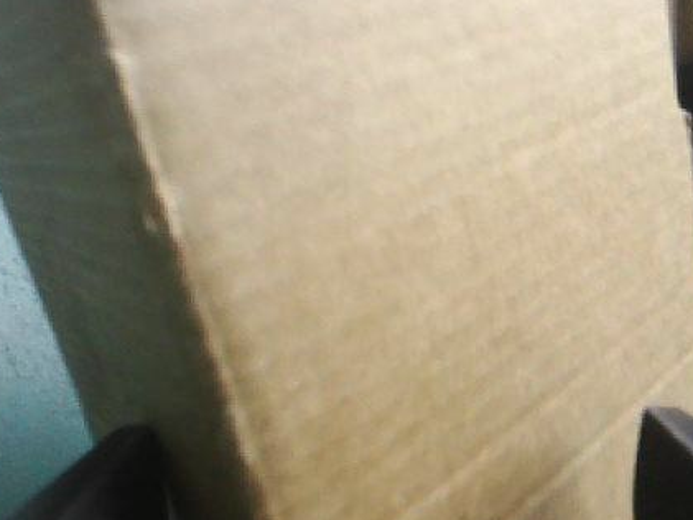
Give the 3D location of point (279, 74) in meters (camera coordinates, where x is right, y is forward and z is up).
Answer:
(-0.008, 0.096, 0.022)

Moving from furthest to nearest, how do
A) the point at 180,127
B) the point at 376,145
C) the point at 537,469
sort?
the point at 537,469 → the point at 376,145 → the point at 180,127

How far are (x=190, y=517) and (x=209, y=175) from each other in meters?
0.056

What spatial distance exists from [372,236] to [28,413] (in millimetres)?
317

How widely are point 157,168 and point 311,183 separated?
2.1 cm

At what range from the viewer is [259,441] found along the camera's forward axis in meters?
0.095

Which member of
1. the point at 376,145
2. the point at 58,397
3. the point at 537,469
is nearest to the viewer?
the point at 376,145

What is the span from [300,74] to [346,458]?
0.159 feet

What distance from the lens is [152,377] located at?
110 mm

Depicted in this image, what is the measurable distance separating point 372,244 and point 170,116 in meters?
0.033

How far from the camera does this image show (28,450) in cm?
36.9

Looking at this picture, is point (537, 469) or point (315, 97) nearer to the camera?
point (315, 97)

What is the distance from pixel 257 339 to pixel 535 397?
0.059 meters

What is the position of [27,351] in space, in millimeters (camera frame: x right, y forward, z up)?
(-150, 396, -43)

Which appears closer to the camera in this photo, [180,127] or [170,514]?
[180,127]

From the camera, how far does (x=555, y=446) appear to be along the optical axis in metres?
0.137

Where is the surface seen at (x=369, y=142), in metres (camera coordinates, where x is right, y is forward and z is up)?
(0.003, 0.107, 0.016)

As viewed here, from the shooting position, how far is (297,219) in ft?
0.323

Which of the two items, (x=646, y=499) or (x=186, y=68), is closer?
(x=186, y=68)

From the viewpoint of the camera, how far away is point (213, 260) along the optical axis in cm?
9.0

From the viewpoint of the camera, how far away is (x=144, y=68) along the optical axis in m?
0.085

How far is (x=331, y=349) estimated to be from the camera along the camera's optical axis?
103 millimetres

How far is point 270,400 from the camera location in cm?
9.6
